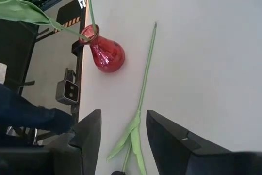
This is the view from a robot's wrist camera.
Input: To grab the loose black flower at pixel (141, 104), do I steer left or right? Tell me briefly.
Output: Right, as far as I can tell.
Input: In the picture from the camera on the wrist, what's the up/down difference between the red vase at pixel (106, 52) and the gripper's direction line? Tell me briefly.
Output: Estimate: 1.3 centimetres up.
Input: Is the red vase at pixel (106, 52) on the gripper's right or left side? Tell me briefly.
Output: Confirmed: left.
